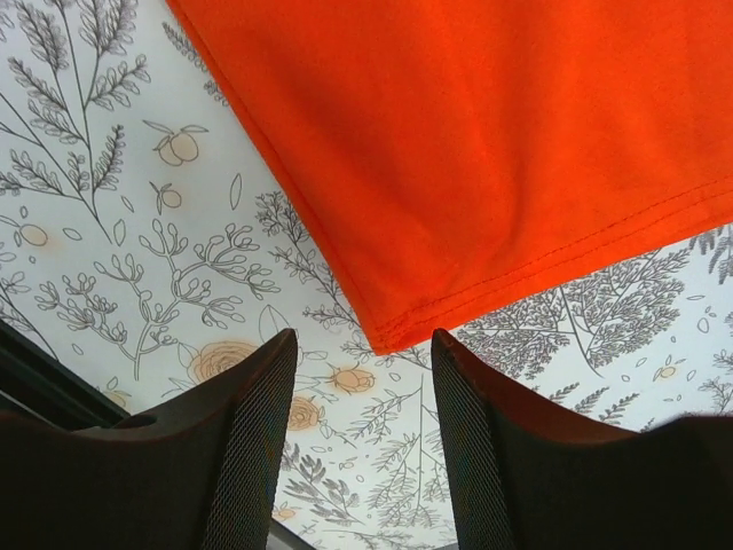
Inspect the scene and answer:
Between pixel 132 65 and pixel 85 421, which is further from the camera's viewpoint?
pixel 85 421

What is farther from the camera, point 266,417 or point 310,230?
point 310,230

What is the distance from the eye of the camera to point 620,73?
0.141 meters

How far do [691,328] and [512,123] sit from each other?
14.3 centimetres

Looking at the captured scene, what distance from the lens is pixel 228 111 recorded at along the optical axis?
14.2 centimetres

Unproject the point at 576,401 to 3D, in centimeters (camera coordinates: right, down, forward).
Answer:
(11.2, 6.5, 23.9)

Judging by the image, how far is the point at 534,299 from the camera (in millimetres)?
195

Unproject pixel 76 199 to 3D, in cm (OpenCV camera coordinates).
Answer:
(-10.2, -2.8, 15.6)

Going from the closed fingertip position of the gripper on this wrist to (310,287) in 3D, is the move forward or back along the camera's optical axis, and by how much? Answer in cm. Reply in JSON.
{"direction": "forward", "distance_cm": 3.5}

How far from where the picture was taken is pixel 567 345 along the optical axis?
0.213 m

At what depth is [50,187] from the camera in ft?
0.503

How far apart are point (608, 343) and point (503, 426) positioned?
17.1 cm

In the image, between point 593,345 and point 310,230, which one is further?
point 593,345

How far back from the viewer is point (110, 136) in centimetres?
14.4

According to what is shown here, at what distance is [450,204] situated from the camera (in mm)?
163

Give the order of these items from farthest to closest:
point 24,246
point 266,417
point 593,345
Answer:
point 593,345 > point 24,246 > point 266,417

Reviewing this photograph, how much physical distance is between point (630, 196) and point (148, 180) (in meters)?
0.173

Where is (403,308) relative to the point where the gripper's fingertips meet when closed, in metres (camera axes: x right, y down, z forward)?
(0.017, -0.007, 0.040)

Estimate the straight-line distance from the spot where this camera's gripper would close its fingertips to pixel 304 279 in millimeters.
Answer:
45

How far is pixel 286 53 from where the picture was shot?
13.1 centimetres

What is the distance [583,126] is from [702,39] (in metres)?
0.039

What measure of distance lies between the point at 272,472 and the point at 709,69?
0.579 feet

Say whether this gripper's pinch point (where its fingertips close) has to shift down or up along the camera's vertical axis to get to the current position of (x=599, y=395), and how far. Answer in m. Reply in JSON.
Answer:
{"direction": "down", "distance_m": 0.042}

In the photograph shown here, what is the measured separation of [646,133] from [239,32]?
0.446 feet

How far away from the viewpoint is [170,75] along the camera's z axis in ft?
0.441

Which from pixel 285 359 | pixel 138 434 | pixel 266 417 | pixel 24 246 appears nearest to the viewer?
pixel 138 434

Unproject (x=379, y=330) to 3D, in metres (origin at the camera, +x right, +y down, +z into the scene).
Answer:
(0.005, 0.022, 0.192)
